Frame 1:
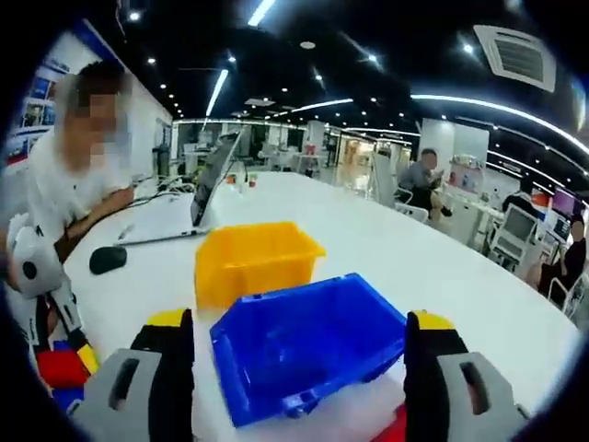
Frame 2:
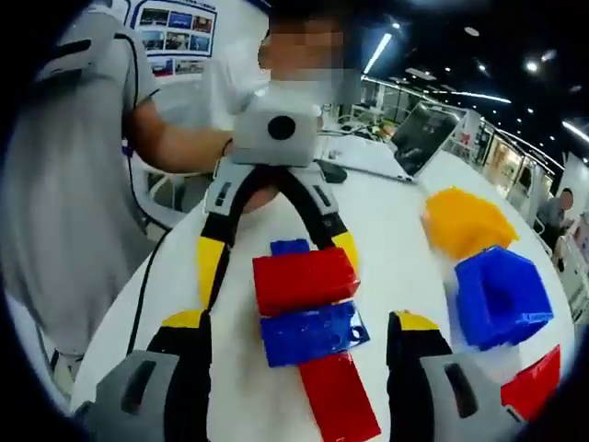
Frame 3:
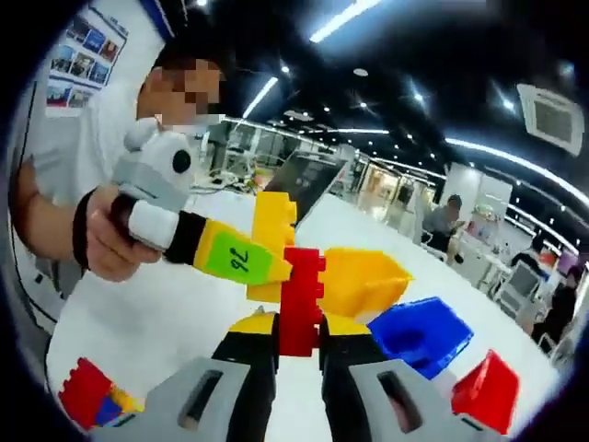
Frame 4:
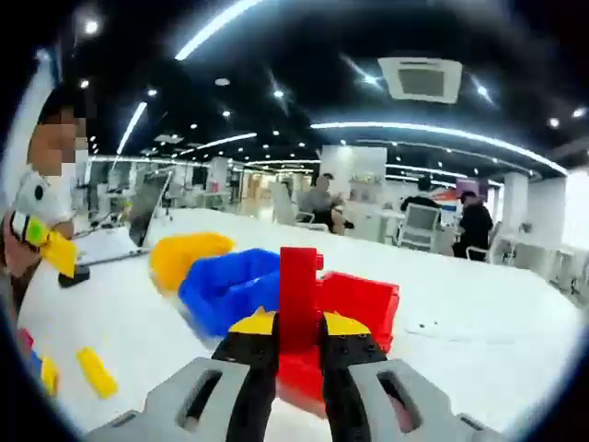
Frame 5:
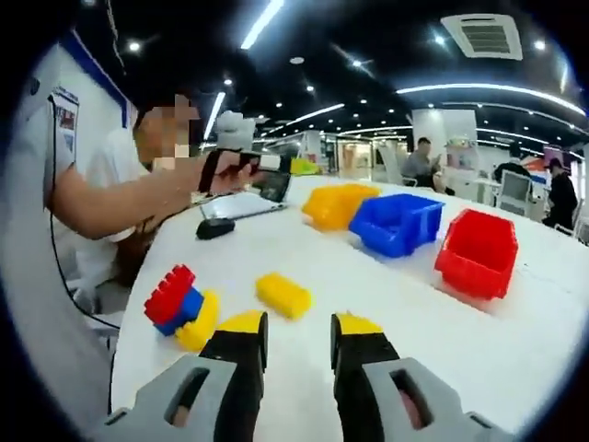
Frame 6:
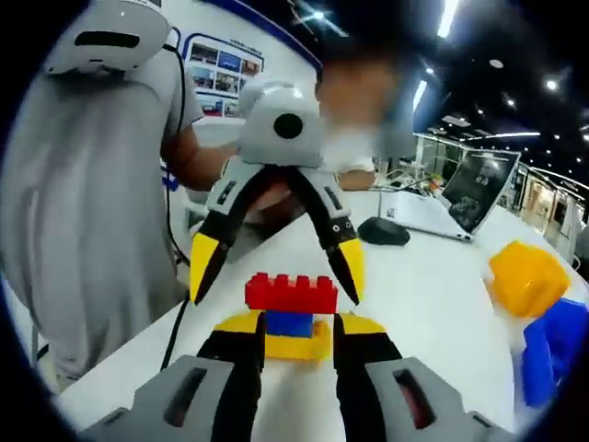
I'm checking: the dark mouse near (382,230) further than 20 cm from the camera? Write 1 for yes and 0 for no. 1
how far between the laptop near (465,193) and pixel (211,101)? 167.3 cm
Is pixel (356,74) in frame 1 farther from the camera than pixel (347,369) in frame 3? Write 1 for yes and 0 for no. 1
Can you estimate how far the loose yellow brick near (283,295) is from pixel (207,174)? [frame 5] 23.2 cm
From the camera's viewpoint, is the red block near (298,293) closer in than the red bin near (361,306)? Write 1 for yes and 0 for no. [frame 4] 1
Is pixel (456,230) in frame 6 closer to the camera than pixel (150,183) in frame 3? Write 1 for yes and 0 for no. 0
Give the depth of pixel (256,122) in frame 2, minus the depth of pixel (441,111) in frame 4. -203.5 cm
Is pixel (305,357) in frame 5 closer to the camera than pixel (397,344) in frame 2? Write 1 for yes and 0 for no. 0
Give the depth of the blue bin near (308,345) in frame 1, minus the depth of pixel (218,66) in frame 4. -174.8 cm
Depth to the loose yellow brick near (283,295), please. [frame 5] 19.5 cm
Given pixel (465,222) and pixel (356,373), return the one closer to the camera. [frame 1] pixel (356,373)
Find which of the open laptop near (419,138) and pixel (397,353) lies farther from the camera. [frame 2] the open laptop near (419,138)
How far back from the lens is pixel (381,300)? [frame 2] 18.2 cm
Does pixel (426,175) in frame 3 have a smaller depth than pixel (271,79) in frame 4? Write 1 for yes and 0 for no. 0
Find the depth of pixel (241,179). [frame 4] 500.0 cm
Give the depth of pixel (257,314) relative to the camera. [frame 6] 10.1 cm
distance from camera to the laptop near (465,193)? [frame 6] 40.5 cm
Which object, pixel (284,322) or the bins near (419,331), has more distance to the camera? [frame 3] the bins near (419,331)
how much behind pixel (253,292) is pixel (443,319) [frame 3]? 12.5 cm
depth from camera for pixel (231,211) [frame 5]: 57.4 cm
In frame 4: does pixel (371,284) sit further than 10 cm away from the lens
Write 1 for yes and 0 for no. 1
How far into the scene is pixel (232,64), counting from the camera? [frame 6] 122.6 cm
